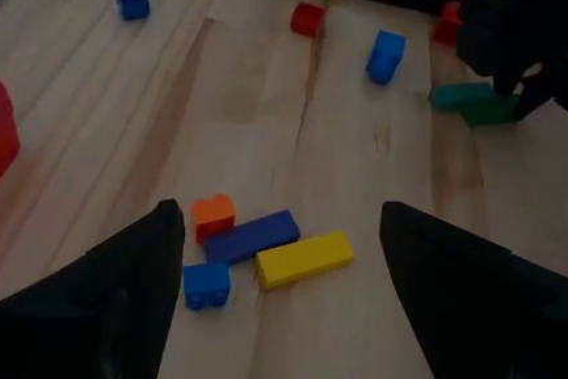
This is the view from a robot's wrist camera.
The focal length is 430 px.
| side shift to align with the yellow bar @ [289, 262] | 2.0cm right |
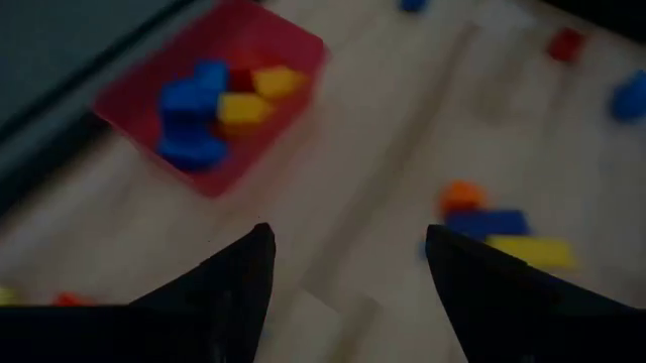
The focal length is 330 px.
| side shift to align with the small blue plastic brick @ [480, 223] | 13.5cm right |
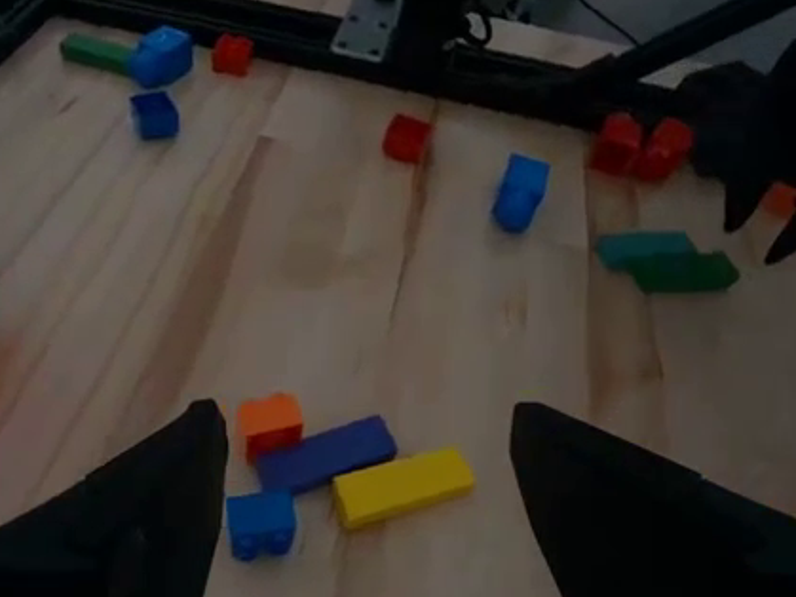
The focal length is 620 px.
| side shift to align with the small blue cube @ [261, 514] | 4.0cm left |
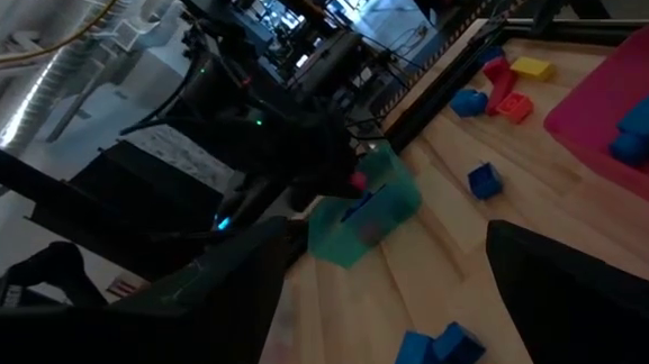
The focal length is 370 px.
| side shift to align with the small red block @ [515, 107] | 19.2cm right |
